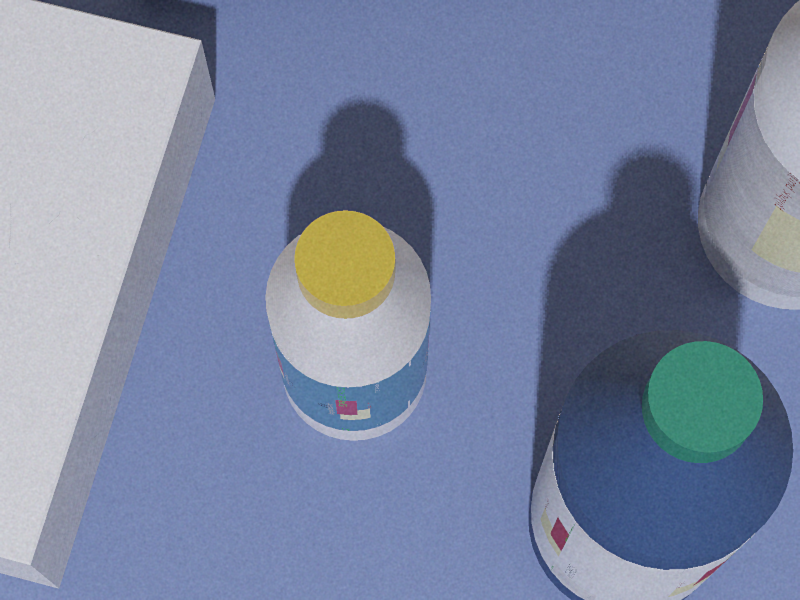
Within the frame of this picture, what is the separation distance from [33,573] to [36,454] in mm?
43

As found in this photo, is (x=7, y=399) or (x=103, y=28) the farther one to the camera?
(x=103, y=28)

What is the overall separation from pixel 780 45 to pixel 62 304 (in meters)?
0.250

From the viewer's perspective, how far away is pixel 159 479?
2.105 feet

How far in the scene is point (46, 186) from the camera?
0.619m

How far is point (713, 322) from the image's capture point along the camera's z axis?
2.163 ft

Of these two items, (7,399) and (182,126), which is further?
(182,126)

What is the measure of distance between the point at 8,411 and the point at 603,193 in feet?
0.768

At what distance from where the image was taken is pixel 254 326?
2.161ft

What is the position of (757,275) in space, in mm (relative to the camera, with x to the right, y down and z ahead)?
(127, -9, 639)

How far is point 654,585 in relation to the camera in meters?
0.555

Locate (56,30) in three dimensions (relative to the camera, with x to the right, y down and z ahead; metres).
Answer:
(-0.122, -0.096, 0.637)

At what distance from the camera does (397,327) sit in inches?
21.89

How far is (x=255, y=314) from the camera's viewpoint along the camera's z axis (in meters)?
0.660

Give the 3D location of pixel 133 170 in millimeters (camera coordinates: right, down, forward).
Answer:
(-92, -45, 621)

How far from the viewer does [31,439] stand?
23.30 inches

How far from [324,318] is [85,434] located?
113 millimetres

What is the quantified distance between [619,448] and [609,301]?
0.563ft

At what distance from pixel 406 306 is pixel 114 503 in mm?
150

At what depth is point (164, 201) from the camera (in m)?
0.642

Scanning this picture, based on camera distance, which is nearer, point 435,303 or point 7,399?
point 7,399
